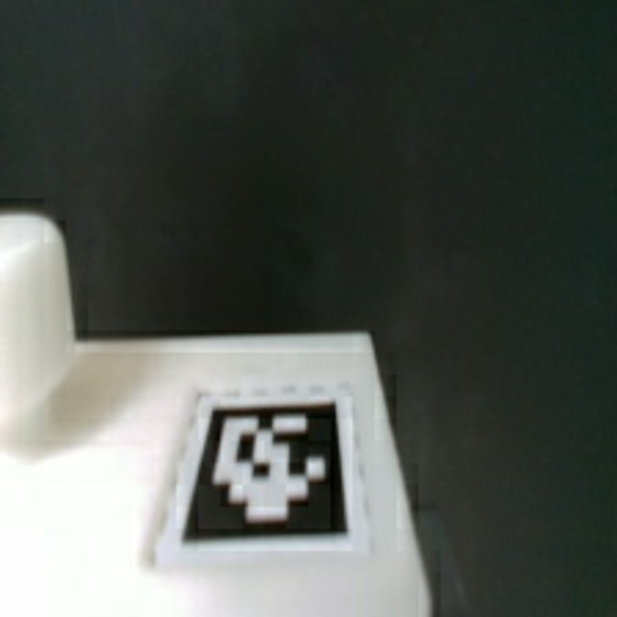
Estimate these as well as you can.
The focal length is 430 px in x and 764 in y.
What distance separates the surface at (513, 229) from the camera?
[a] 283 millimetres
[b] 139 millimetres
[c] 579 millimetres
[b] 139 millimetres
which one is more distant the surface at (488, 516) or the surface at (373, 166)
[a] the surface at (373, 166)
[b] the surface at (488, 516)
[b] the surface at (488, 516)
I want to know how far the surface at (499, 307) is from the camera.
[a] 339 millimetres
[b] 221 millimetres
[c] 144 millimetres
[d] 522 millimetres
[c] 144 millimetres
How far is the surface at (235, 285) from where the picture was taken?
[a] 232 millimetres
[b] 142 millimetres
[b] 142 millimetres
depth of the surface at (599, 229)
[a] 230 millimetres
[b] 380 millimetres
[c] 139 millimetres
[c] 139 millimetres
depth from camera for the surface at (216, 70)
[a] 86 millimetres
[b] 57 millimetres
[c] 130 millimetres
[c] 130 millimetres
